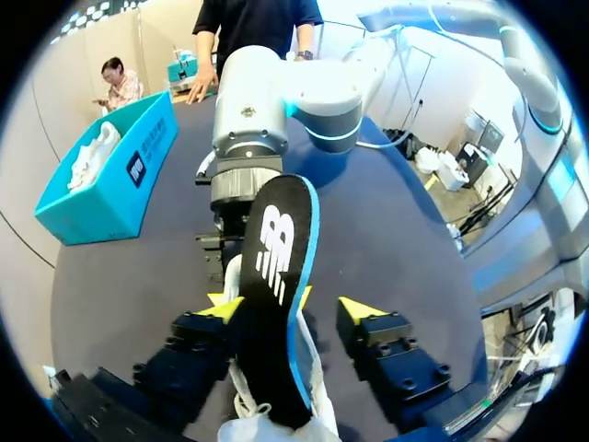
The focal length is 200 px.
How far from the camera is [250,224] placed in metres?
0.138

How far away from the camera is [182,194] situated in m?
0.329

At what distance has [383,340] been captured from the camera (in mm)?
69

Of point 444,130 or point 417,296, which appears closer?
point 417,296

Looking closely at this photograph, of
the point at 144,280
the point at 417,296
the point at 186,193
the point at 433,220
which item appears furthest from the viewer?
the point at 433,220

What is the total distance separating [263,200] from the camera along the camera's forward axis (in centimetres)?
13.1

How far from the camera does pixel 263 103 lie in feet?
0.631

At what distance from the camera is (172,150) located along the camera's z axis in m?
0.405

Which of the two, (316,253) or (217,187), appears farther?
(316,253)

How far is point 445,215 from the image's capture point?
4.733ft

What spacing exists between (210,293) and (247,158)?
151mm

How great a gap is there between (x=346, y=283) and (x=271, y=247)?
192 millimetres

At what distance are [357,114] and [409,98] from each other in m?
2.213

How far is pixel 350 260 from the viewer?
0.290 m

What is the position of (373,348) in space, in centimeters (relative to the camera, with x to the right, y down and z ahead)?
(3.5, 5.3, 6.7)

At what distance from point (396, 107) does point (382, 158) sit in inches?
76.67

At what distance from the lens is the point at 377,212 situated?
1.143 ft

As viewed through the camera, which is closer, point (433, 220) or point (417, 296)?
point (417, 296)

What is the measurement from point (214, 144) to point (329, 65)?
0.184 metres

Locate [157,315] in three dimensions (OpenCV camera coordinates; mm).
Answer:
(-195, 130, 210)

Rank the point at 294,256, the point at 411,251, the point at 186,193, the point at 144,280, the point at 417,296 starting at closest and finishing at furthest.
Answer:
the point at 294,256
the point at 144,280
the point at 417,296
the point at 411,251
the point at 186,193

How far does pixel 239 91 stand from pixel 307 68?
0.098m

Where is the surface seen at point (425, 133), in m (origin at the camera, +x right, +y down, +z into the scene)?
(1.698, -1.169, 1.865)
